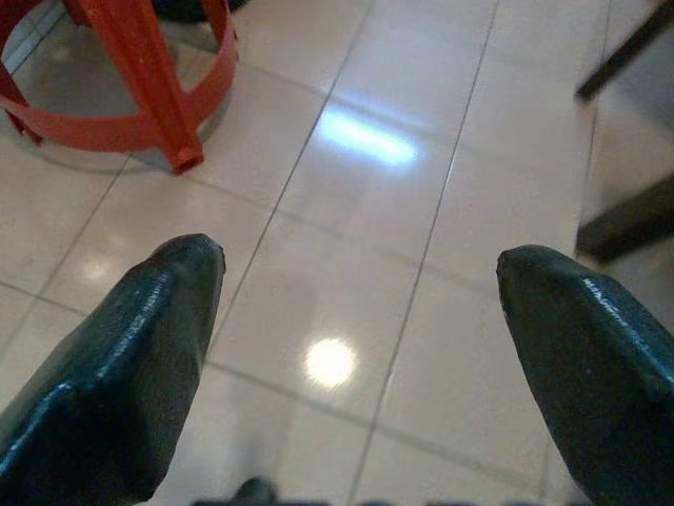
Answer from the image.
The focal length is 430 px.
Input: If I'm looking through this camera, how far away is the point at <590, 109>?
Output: roughly 95.7 centimeters
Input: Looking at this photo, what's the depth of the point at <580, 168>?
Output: roughly 89.3 centimeters
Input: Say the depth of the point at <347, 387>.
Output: roughly 69.6 centimeters
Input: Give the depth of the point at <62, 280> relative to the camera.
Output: roughly 71.4 centimeters
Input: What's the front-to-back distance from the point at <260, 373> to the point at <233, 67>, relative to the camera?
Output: roughly 12.0 centimeters
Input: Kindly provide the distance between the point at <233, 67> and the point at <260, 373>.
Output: roughly 56.1 centimeters
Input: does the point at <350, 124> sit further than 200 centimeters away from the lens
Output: no
